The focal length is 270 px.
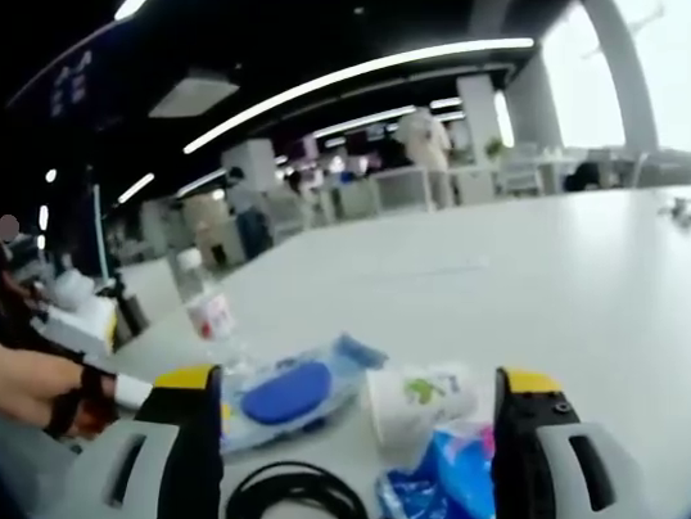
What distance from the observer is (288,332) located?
1.395ft

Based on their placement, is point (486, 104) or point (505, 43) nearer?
point (505, 43)

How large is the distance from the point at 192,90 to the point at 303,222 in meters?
2.097

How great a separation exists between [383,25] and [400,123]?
1472mm

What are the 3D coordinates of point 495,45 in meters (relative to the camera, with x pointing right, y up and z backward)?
(2.163, 3.115, -2.603)

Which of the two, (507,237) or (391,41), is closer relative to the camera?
(507,237)

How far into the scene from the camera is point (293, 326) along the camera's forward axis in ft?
1.435

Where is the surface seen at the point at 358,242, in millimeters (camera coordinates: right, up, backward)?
(42, 54, -855)

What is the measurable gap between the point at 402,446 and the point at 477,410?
0.064m

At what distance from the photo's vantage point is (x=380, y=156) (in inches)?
128.63

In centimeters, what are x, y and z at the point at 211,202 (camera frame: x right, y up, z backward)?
(-252.1, 105.1, -460.2)

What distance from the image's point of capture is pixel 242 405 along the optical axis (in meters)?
0.265

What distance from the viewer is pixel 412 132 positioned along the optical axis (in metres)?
2.369

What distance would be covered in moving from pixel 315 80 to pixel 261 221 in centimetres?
223.3

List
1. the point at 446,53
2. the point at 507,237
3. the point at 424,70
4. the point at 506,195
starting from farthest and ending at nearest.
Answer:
the point at 424,70
the point at 446,53
the point at 506,195
the point at 507,237

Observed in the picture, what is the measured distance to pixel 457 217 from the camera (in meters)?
0.856

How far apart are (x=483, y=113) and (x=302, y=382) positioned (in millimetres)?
5657

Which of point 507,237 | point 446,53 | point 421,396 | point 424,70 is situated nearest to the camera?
point 421,396

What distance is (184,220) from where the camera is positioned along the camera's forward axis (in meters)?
4.692

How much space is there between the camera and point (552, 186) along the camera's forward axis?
231.8 cm

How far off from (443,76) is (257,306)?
5520 millimetres

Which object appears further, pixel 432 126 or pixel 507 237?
pixel 432 126

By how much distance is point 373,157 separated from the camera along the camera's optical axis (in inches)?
130.85
